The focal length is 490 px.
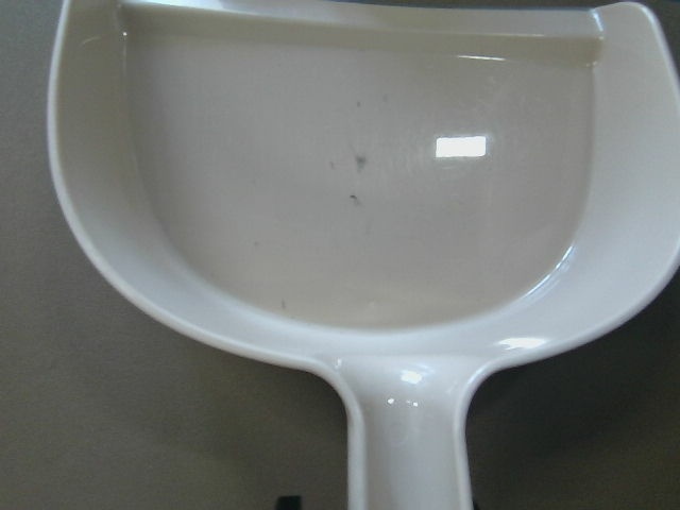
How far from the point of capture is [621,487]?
193mm

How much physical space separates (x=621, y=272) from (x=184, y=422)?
0.168m

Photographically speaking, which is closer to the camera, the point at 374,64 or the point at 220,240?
the point at 220,240

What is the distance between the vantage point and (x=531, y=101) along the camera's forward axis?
0.221m

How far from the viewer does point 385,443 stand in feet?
0.420

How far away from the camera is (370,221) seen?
203 mm

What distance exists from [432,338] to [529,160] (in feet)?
0.304

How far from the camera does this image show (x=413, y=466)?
5.04 inches

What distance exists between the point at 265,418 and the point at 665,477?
160 millimetres

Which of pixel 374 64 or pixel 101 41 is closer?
pixel 101 41

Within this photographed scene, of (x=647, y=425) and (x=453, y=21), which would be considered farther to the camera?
(x=453, y=21)

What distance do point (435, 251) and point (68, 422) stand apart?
0.155 m

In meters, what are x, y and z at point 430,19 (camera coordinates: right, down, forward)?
(0.040, -0.106, 0.220)

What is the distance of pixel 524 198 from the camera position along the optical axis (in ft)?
0.694

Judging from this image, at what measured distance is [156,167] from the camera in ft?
0.648

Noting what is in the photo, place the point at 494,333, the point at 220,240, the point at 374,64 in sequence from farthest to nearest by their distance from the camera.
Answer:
the point at 374,64 > the point at 220,240 > the point at 494,333

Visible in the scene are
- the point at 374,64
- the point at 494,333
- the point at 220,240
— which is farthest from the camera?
the point at 374,64

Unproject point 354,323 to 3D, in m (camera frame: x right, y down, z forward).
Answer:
(0.005, 0.026, 0.194)

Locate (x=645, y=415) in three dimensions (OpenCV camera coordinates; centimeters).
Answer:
(12.3, 6.4, 19.9)

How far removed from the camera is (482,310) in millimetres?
198

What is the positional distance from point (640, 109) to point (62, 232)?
0.774ft

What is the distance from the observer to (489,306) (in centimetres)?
19.9

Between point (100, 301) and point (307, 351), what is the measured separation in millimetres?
90
